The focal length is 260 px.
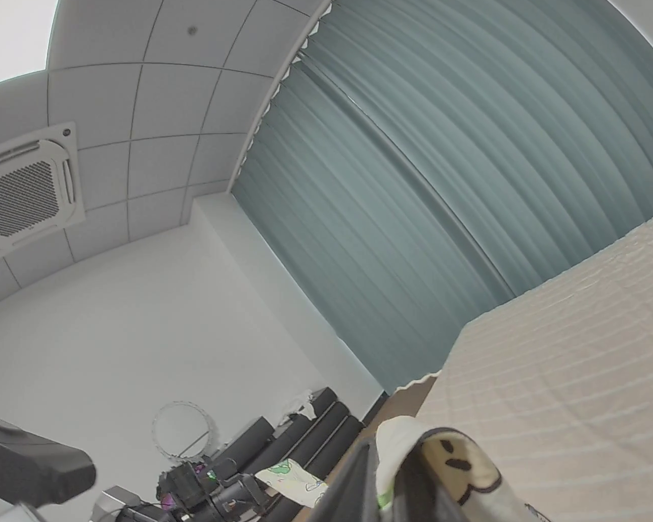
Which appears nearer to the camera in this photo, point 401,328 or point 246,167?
point 401,328

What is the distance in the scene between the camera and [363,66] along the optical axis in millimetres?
1681

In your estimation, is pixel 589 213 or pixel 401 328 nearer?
pixel 589 213

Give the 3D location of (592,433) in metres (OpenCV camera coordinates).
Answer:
(0.542, 0.348, 0.287)

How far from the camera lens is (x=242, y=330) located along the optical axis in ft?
8.34

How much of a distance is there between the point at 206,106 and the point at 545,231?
8.680 ft

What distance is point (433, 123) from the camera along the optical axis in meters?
1.51

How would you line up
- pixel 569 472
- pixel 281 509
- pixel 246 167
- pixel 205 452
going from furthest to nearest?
pixel 246 167
pixel 205 452
pixel 281 509
pixel 569 472

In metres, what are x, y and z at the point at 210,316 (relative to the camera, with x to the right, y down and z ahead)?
(-1.165, 0.512, 2.504)

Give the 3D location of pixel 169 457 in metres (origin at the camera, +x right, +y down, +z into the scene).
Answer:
(-1.336, 1.472, 1.613)

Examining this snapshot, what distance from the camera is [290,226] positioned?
8.586 feet

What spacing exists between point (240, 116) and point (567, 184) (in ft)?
8.62

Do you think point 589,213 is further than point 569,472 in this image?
Yes

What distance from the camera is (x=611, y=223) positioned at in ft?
3.10

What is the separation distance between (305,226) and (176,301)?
145.9cm

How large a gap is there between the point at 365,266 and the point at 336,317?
705 millimetres

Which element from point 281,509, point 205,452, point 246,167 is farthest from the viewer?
point 246,167

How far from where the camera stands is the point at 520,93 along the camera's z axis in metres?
1.12

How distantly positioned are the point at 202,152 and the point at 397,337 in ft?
8.17

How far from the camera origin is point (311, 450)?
6.014ft

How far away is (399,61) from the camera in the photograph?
1.51m

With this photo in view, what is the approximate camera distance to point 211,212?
9.262ft

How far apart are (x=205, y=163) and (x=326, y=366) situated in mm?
2321
